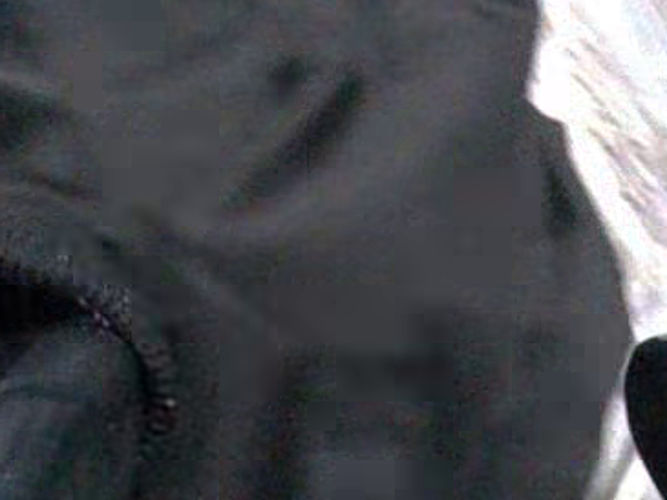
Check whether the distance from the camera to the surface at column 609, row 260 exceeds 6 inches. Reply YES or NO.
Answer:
YES
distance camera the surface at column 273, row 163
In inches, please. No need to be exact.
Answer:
About 7 inches
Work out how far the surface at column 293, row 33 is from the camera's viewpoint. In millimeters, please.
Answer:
About 220 millimeters
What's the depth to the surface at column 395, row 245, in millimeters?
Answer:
About 178 millimeters
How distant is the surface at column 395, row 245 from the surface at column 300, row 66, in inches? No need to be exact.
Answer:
About 3 inches
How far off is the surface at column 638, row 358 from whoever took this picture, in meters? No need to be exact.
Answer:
About 0.10 meters
